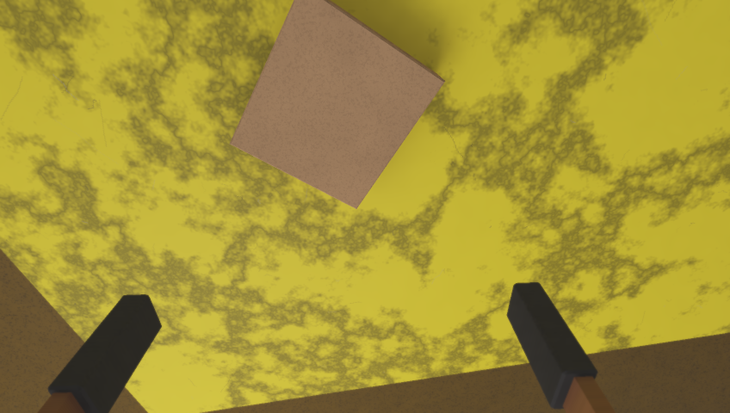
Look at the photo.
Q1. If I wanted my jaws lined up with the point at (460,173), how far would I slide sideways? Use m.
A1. Approximately 0.073 meters to the right.

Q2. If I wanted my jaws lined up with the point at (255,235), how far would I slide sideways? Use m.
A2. Approximately 0.067 meters to the left.

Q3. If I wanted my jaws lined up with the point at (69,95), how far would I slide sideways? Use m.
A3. Approximately 0.157 meters to the left.

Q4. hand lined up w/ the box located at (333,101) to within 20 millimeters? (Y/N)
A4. N

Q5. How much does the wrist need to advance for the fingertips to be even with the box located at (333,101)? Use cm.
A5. 11.3 centimeters ahead.

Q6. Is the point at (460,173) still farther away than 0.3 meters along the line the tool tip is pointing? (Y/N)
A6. N

